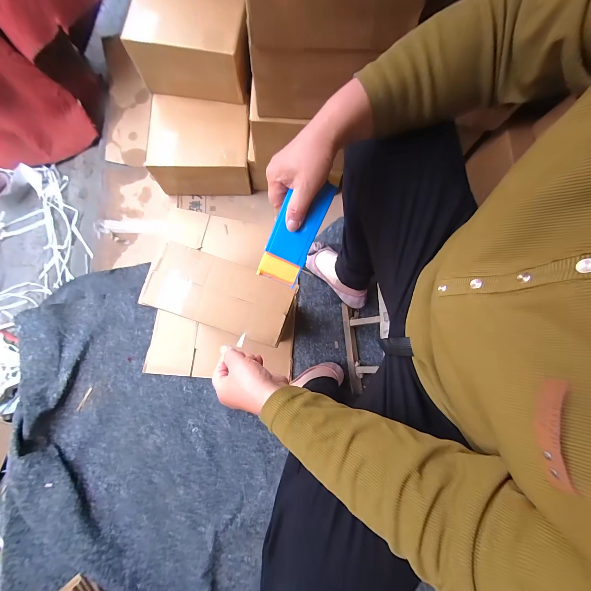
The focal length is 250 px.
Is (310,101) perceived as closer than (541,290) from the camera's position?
No

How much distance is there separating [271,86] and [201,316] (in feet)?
1.50

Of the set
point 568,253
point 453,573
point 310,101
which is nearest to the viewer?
point 568,253

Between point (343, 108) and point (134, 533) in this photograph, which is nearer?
point (343, 108)

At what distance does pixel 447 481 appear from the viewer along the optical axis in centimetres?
22.5

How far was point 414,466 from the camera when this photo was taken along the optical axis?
23.4cm

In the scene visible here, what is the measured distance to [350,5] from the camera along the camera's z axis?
0.39 metres

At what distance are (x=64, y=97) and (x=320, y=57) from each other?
0.87 m

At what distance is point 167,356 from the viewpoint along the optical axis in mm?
678

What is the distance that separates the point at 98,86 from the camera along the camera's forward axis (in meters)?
0.94

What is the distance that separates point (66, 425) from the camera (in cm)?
65.7

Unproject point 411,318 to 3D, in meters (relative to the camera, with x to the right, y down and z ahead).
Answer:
(0.155, 0.031, 0.338)

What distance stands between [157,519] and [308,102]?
1.03 meters

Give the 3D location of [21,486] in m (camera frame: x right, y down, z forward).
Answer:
(-0.640, 0.445, 0.592)

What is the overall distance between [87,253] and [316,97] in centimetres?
76.0

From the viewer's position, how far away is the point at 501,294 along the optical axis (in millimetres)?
200

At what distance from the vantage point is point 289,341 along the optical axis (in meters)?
0.71

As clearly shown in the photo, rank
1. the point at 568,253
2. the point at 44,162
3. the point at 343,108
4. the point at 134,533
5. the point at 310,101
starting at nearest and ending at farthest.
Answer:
the point at 568,253, the point at 343,108, the point at 310,101, the point at 134,533, the point at 44,162

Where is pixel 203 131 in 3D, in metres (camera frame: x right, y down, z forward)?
(-0.272, -0.485, 0.749)

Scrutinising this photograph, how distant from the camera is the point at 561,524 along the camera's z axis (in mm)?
137

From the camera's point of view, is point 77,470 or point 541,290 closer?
point 541,290

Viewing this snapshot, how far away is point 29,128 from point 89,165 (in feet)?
0.63
